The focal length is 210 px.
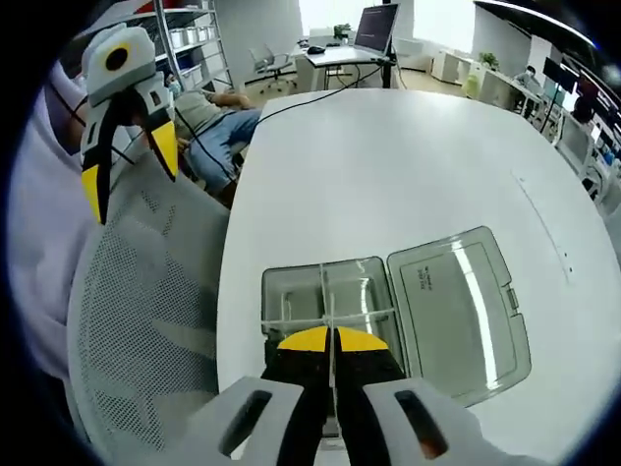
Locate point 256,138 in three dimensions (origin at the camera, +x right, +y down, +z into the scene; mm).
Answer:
(-127, -221, 438)

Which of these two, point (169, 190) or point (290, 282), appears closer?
point (290, 282)

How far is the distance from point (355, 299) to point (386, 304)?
47 millimetres

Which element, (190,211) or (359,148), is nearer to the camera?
(190,211)

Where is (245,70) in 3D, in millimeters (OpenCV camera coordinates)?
(-1452, -3428, 3224)

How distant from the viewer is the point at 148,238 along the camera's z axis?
0.20 meters

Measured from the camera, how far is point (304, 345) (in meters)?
0.08

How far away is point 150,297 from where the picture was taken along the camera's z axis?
0.19 m

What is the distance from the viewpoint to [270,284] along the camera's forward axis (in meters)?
0.19

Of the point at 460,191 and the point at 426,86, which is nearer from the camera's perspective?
the point at 460,191

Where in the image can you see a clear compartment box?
[324, 301]

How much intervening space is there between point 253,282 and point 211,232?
0.370 feet

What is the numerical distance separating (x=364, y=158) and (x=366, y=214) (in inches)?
5.02

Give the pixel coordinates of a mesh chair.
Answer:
(142,320)

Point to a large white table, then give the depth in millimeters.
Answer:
(408, 163), 324 millimeters

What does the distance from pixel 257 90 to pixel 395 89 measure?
358.6 centimetres

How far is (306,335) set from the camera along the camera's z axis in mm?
93

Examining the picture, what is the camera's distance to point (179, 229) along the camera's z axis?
24.7cm

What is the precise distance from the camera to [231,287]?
242mm

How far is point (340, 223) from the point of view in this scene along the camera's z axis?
0.27m
